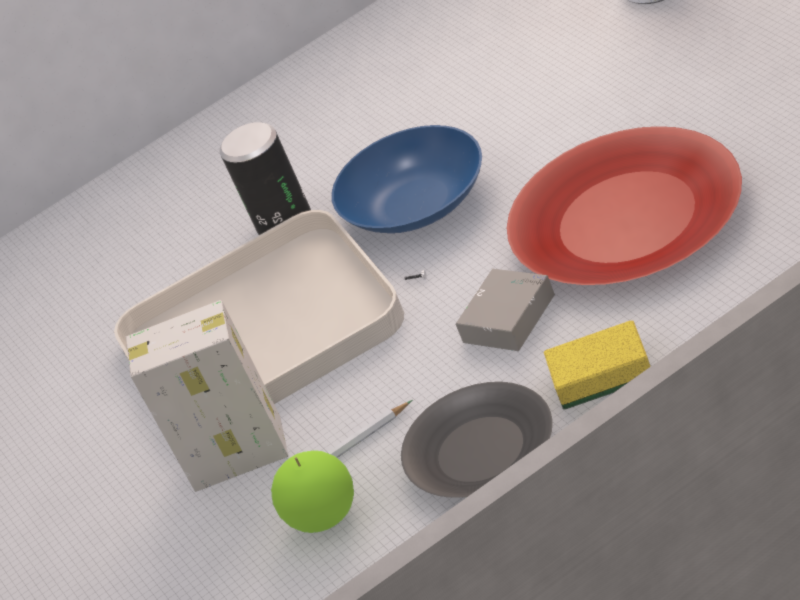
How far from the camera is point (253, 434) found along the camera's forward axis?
6.461ft

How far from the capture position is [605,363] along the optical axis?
1.905m

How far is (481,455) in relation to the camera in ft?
6.247

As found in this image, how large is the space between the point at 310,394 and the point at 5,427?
0.355 metres

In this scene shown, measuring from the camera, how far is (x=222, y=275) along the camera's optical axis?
2.240 m

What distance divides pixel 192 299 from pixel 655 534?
0.771m

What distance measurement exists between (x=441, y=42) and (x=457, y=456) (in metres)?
0.718

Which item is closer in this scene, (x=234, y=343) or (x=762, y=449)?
(x=762, y=449)

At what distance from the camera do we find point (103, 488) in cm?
204.9

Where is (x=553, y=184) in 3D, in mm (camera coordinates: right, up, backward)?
(163, 123, -2161)

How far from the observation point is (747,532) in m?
1.680

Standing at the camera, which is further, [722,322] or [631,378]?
[631,378]

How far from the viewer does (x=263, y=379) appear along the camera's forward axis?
2091 mm

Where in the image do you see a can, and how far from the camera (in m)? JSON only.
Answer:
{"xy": [263, 175], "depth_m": 2.207}

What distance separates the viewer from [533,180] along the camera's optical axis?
2.164 metres

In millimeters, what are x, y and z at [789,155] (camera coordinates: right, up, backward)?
(401, 149, -2094)

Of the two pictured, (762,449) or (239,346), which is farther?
(239,346)

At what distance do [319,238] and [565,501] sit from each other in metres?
0.756

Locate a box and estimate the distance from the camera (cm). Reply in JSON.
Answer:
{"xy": [206, 396], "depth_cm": 193.1}
